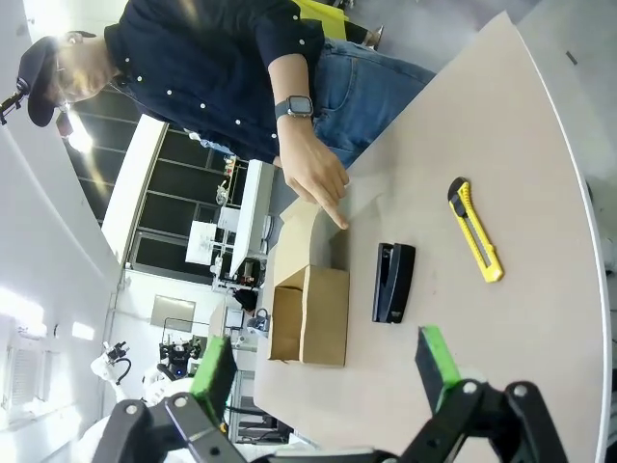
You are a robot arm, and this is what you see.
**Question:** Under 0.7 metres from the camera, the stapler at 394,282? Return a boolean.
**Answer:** True

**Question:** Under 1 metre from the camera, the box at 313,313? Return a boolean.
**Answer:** True

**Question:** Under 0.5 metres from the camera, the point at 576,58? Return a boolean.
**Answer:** False

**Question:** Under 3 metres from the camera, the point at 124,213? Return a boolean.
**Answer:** False

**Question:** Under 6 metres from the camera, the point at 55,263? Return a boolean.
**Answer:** True

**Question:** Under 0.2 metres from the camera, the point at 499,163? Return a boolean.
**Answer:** False

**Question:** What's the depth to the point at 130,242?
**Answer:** It's about 5.811 metres away.

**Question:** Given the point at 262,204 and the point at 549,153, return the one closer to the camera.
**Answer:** The point at 549,153 is in front.

